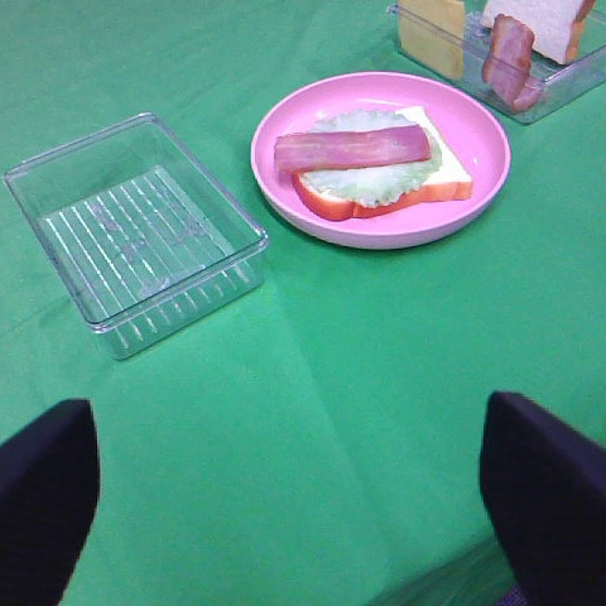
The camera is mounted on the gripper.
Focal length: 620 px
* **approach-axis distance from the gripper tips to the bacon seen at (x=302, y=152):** 40.7 centimeters
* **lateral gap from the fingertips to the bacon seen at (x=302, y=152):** right by 1.9 centimeters
